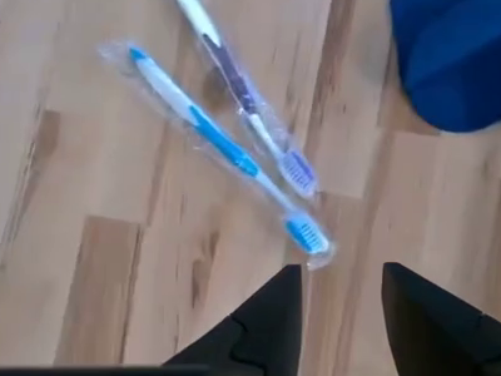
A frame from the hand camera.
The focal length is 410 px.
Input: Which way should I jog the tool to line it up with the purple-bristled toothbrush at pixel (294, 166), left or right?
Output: Relative to the end effector, the purple-bristled toothbrush at pixel (294, 166) falls on the left.
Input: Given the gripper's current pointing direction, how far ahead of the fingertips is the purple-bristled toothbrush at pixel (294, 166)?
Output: The forward distance from the fingertips along the tool axis to the purple-bristled toothbrush at pixel (294, 166) is 15.9 cm.
